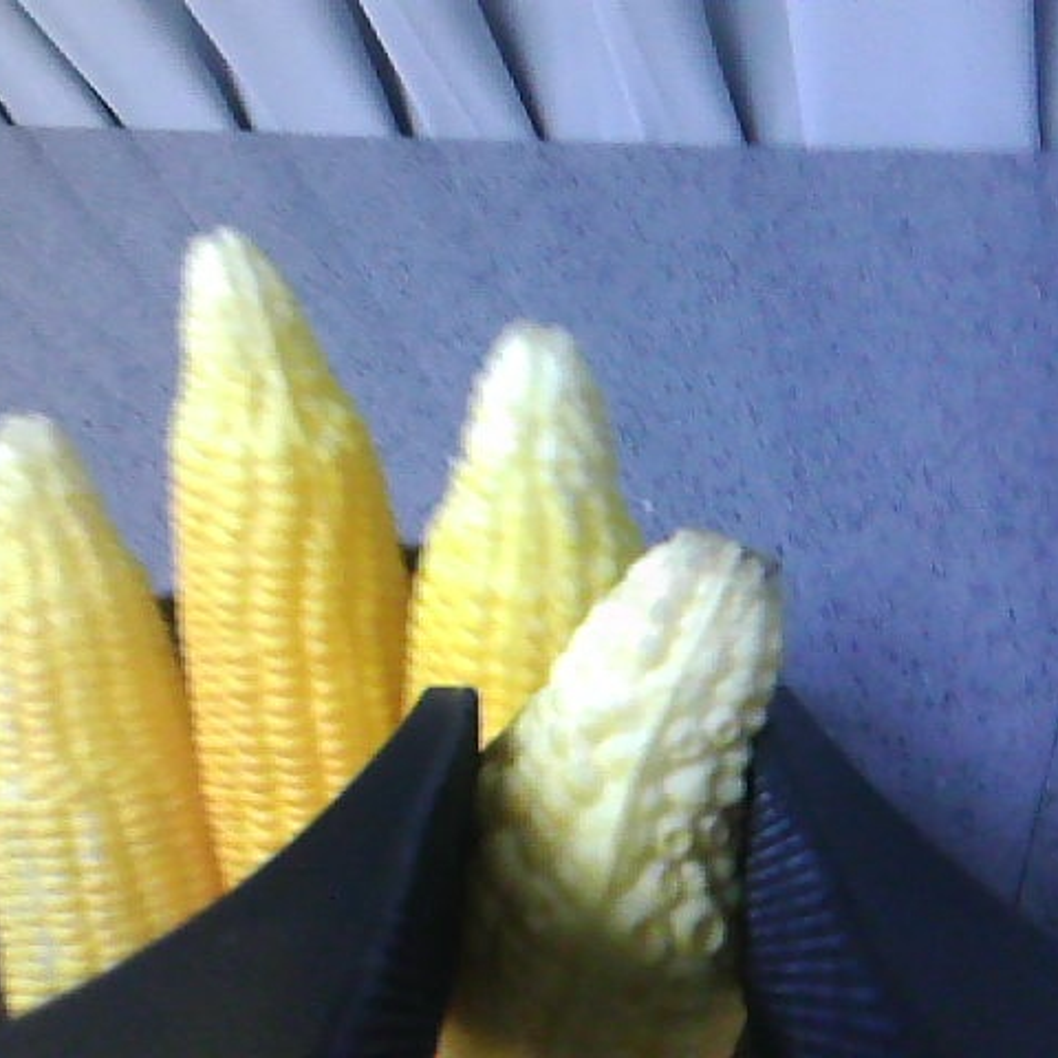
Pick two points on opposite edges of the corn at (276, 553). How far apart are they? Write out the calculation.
Real span ≈ 4.1 cm
Edge pixels: (178, 562), (397, 542)
Span in the image = √((397 − 178)² + (562 − 542)²) = 220 px
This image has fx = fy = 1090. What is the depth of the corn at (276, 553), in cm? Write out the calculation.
Distance = focal length × real span / span in the image = 1090 × 4.1 / 220 = 20.3 cm
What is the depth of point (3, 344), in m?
0.621
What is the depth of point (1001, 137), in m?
0.463
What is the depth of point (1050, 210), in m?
0.436
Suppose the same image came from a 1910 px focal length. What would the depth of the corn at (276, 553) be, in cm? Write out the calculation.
Distance = focal length × real span / span in the image = 1910 × 4.1 / 220 = 35.6 cm
